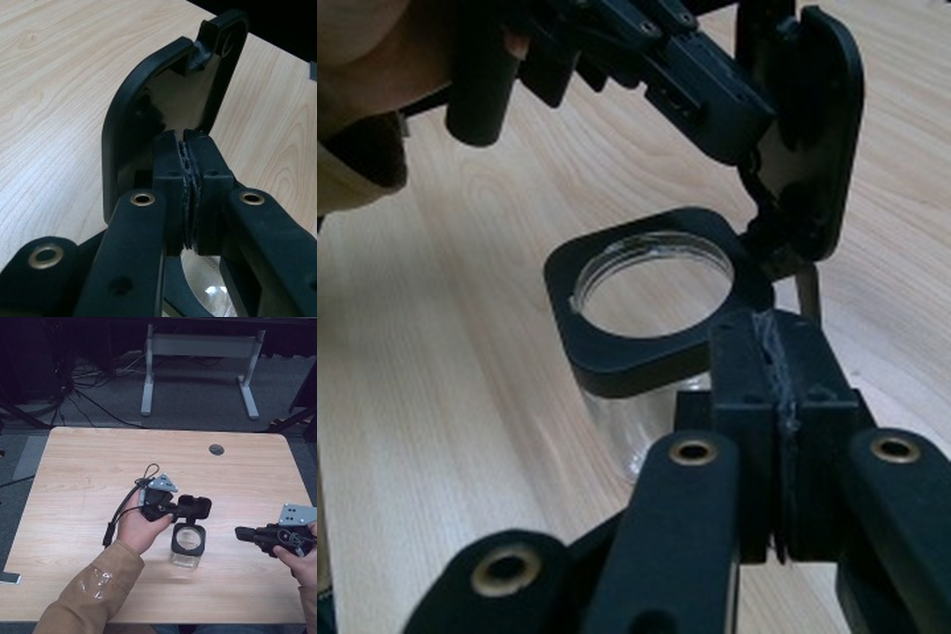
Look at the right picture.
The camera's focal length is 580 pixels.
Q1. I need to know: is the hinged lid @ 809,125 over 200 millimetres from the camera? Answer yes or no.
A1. no

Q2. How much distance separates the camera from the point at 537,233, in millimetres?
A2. Somewhere near 386 millimetres.

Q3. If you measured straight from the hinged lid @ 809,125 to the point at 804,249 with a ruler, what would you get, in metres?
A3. Estimated: 0.040 metres.

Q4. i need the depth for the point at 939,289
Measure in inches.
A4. It's about 11.1 inches away.

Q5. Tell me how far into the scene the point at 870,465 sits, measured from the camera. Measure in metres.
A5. Maybe 0.064 metres.

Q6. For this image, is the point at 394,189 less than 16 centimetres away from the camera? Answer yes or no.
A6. no

